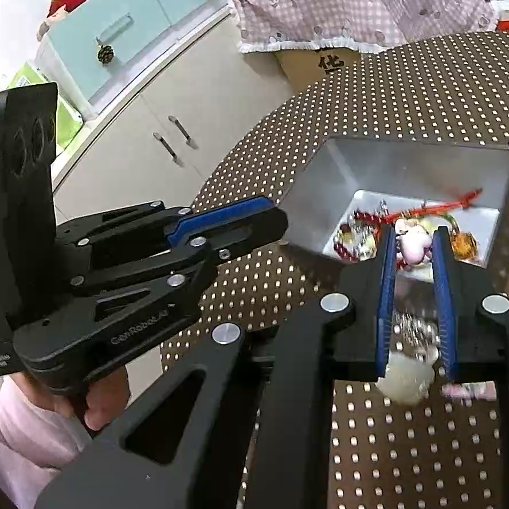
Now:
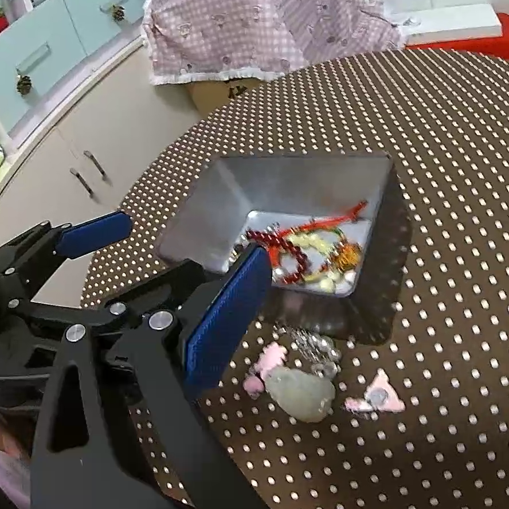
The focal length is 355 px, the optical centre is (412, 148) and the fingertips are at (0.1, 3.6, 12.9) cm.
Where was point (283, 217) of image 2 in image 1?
[391, 199]
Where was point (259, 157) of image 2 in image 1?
[374, 141]
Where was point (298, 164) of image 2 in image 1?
[411, 149]
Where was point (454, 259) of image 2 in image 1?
out of view
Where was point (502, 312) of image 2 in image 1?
out of view
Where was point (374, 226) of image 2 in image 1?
[498, 222]
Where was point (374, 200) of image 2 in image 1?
[494, 192]
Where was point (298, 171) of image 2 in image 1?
[410, 155]
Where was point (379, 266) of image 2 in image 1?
[497, 259]
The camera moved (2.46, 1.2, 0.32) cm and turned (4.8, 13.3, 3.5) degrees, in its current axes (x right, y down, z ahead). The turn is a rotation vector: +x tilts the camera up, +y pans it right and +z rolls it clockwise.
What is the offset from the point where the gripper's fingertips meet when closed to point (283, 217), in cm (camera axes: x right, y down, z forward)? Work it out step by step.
In image 1: (391, 199)
Lens distortion: too large to triangulate
Depth ~ 27.0 cm
Right of the camera ~ -10.4 cm
Down from the camera ~ 5.6 cm
From the fingertips = (right, down, depth) - fingertips = (-10.4, 5.6, 27.0) - (0.1, 3.6, 12.9) = (-10.5, 2.0, 14.1) cm
Between the fingers? no
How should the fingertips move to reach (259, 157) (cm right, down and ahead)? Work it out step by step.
In image 1: (374, 141)
Lens distortion: too large to triangulate
Depth ~ 23.0 cm
Right of the camera ~ -10.6 cm
Down from the camera ~ 0.6 cm
From the fingertips = (right, down, depth) - fingertips = (-10.6, 0.6, 23.0) - (0.1, 3.6, 12.9) = (-10.7, -3.0, 10.1) cm
Between the fingers? no
